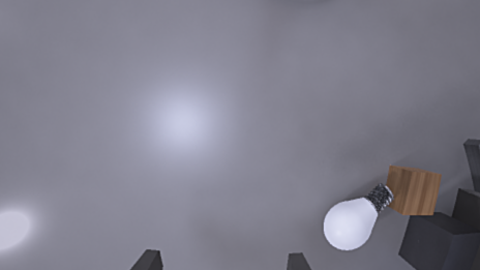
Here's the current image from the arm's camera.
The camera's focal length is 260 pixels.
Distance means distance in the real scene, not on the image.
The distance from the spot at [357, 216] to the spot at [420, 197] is 2.1 inches.
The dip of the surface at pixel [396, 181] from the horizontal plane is 90°.
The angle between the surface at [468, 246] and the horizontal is 0°.
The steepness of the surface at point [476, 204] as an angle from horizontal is 73°.
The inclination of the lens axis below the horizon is 88°.
